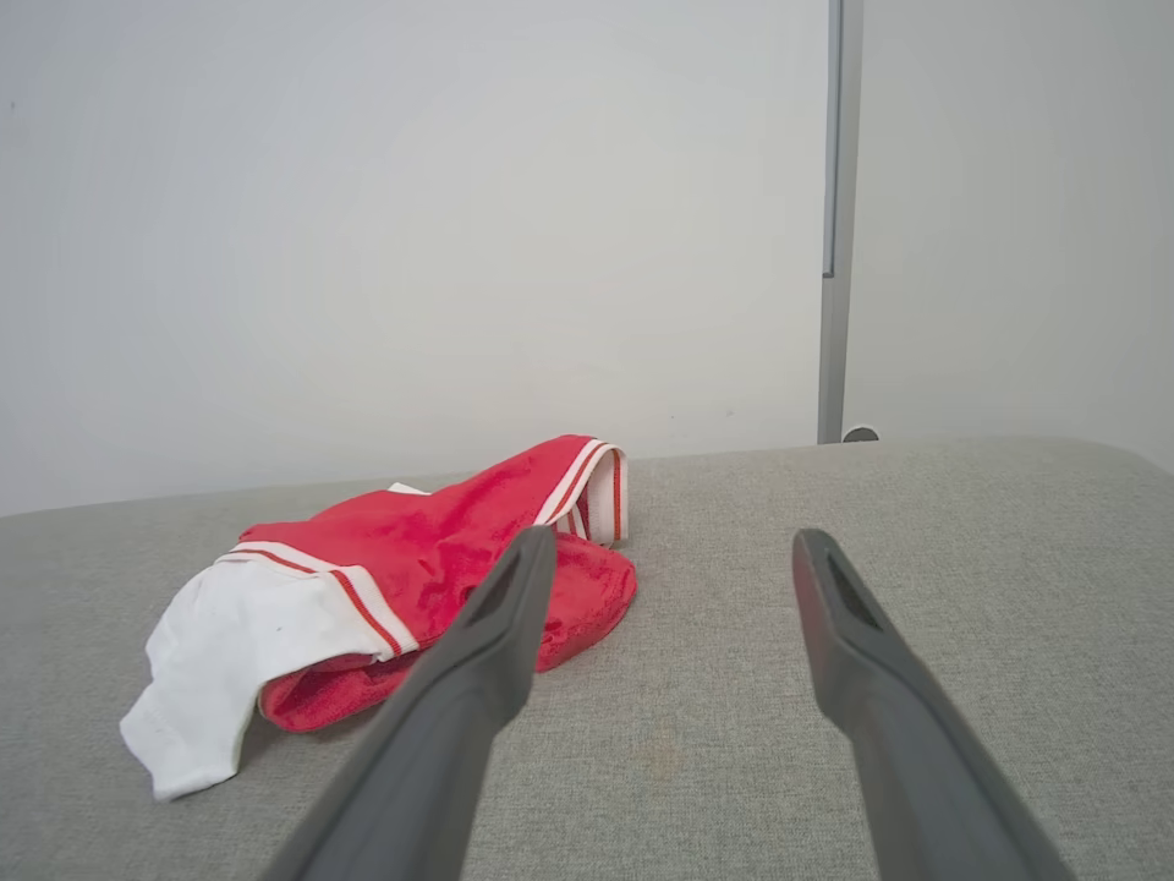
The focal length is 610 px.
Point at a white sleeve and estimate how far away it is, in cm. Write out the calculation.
Position in the image: (257, 622)
Opposite edges: (129, 748), (326, 578)
Size in pixels = sqrt((326 - 129)^2 + (748 - 578)^2) = 260 px
Actual size ≈ 10.3 cm
Depth = focal length * actual size / size in pixels = 610 * 10.3 / 260 = 24.2 cm
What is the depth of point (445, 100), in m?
0.54
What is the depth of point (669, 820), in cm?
21.5
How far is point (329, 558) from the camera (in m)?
0.30
